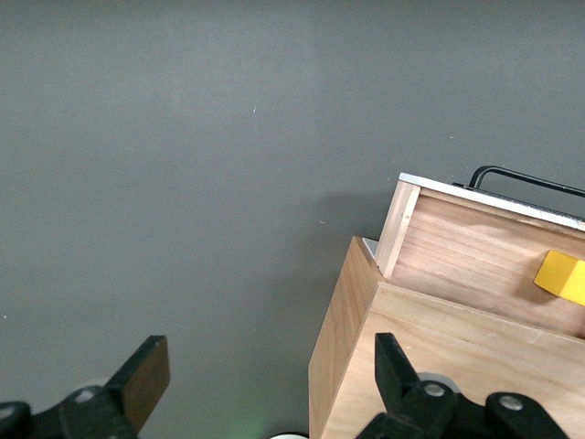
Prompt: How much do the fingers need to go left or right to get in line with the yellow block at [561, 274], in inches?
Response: From here, 12.6 in to the right.

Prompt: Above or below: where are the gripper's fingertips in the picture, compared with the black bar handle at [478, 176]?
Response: In the picture, the gripper's fingertips are below the black bar handle at [478, 176].

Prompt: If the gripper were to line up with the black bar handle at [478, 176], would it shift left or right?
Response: Right.

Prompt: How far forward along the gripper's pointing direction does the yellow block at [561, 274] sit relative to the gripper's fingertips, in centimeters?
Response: Estimated 24.5 cm.

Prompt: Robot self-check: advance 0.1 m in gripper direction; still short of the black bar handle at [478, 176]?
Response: Yes

